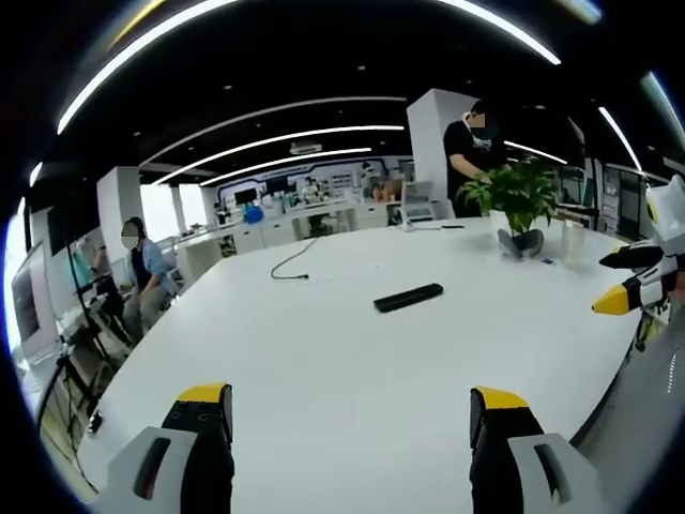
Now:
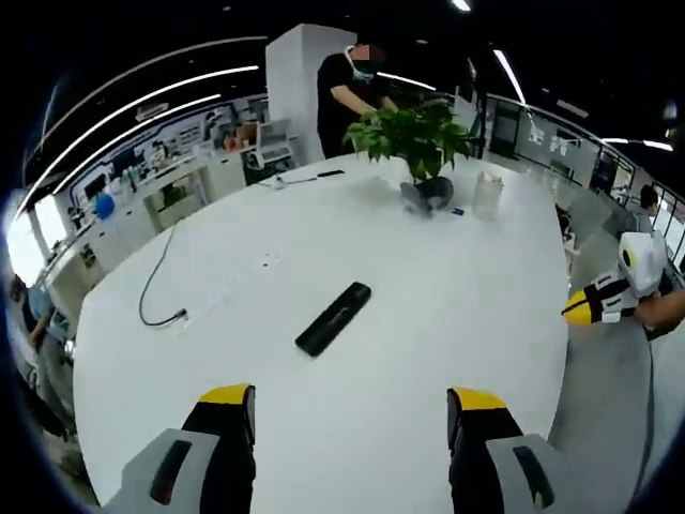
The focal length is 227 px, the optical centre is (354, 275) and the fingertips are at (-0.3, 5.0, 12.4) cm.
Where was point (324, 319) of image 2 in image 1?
[400, 296]
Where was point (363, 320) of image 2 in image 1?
[430, 304]
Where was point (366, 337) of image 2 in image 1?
[426, 313]
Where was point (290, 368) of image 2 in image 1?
[362, 315]
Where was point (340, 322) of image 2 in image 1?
[412, 300]
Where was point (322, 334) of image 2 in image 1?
[395, 303]
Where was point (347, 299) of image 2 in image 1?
[423, 290]
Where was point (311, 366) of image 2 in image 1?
[379, 318]
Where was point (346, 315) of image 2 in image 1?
[418, 297]
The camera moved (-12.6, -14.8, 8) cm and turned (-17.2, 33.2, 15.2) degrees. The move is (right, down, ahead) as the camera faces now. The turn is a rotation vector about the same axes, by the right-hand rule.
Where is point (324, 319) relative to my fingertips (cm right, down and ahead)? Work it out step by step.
Same point in image 1: (400, 296)
Lens distortion: small
Without the rotation = (400, 296) rotated by (17.2, -33.2, -15.2) degrees = (258, 230)
Disparity in y = 230 − 319 = -89 px
Pixels from centre = 230 − 275 = -45 px
Depth = (focal length × move down − pixels from centre × move ahead) ÷ disparity = (227 × (-14.8) − (-45) × 8) ÷ (-89) = (-3359.6 − (-360)) ÷ (-89) = -2999.6 ÷ (-89) = 33.7 cm
Right of the camera ≈ -4.5 cm
Down from the camera ≈ 6.7 cm
Offset = (right, down, depth) − fingertips = (-4.5, 6.7, 33.7) − (-0.3, 5.0, 12.4) = (-4.2, 1.7, 21.3) cm
Is that point where the fingertips would close? no
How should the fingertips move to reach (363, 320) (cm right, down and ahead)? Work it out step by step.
Same point in image 1: (430, 304)
Lens distortion: small
Without the rotation = (430, 304) rotated by (17.2, -33.2, -15.2) degrees = (291, 231)
Disparity in y = 231 − 320 = -89 px
Pixels from centre = 231 − 275 = -44 px
Depth = (focal length × move down − pixels from centre × move ahead) ÷ disparity = (227 × (-14.8) − (-44) × 8) ÷ (-89) = (-3359.6 − (-352)) ÷ (-89) = -3007.6 ÷ (-89) = 33.8 cm
Right of the camera = (x − centre x) × depth ÷ focal length = (363 − 354) × 33.8 ÷ 227 = 1.3 cm
Down from the camera = (y − centre y) × depth ÷ focal length = (320 − 275) × 33.8 ÷ 227 = 6.7 cm
Offset = (right, down, depth) − fingertips = (1.3, 6.7, 33.8) − (-0.3, 5.0, 12.4) = (1.6, 1.7, 21.4) cm
Is that point where the fingertips would close? no
